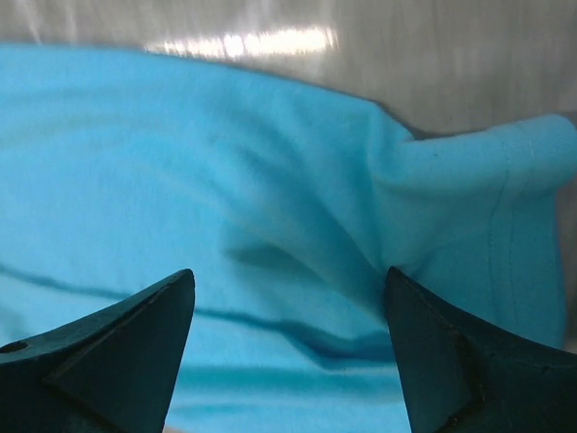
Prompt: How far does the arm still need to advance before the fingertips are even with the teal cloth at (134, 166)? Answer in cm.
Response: 4.5

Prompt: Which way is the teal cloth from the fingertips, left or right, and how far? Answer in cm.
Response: left: 6.7

